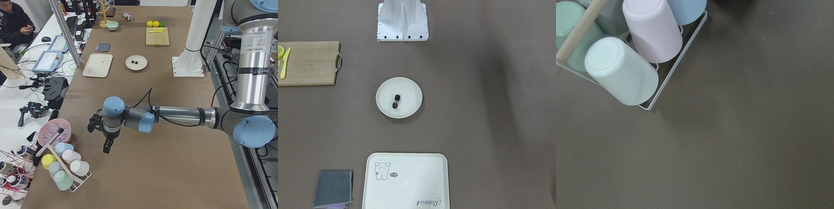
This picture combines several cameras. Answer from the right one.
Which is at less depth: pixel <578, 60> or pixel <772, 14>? Pixel <578, 60>
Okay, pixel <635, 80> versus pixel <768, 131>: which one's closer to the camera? Pixel <635, 80>
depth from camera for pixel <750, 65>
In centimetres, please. About 38.4cm
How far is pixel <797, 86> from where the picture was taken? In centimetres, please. About 36.9cm
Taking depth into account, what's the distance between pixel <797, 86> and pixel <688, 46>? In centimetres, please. About 22.0cm
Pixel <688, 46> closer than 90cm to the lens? Yep
